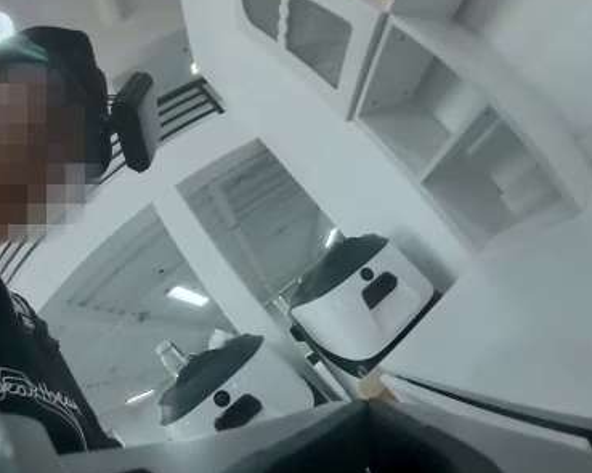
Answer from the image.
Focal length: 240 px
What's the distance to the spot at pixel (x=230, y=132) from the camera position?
210 centimeters
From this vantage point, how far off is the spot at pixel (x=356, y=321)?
78 centimeters
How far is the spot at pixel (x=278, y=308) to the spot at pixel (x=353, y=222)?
424 centimeters
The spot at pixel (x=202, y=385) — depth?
71 centimeters
